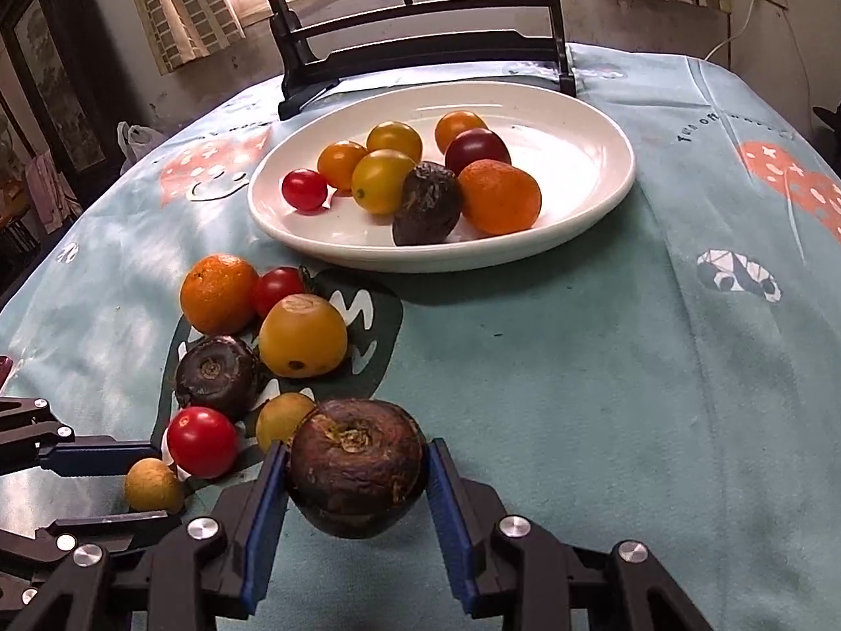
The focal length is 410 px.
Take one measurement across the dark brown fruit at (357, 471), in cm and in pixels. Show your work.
True size ≈ 4.1 cm
Edges: (357, 398), (357, 538)
Size in pixels = 538 - 398 = 140 px
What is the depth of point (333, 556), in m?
0.13
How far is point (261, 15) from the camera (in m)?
0.91
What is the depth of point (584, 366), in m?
0.15
